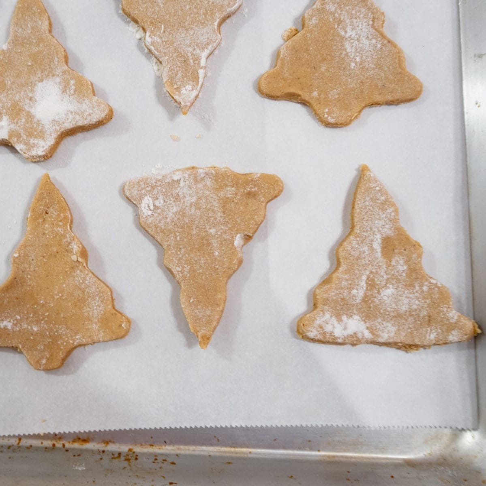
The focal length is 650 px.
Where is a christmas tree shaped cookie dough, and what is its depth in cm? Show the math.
Pixel: (382, 284)
Endpoints: (361, 168), (406, 350)
Apparent size = √((406 − 361)² + (350 − 168)²) = 187 px
Physical size ≈ 8.5 cm
Depth = focal length × physical size ÷ apparent size = 650 × 8.5 ÷ 187 = 29.5 cm
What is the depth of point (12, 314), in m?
0.300
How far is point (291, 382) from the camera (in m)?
0.300
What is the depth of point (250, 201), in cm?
29.9
